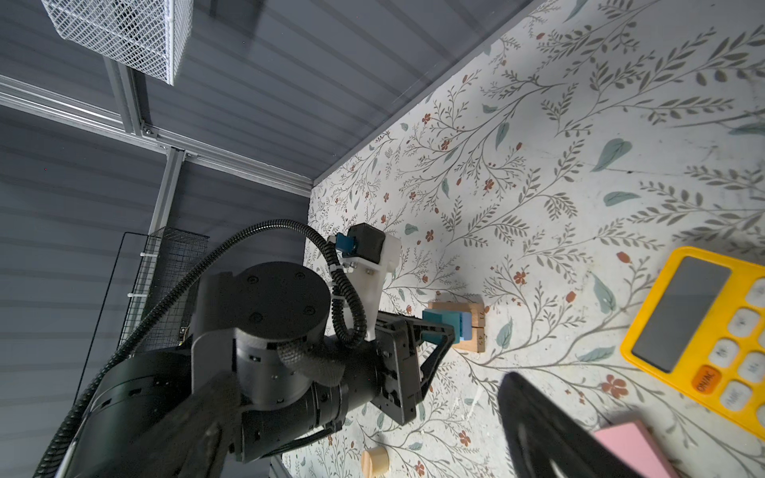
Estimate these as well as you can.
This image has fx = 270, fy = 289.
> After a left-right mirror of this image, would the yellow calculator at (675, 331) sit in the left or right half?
left
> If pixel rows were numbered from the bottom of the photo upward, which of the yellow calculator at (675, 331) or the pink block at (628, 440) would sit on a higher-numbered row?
the yellow calculator
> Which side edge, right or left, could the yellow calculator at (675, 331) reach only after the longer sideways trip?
left
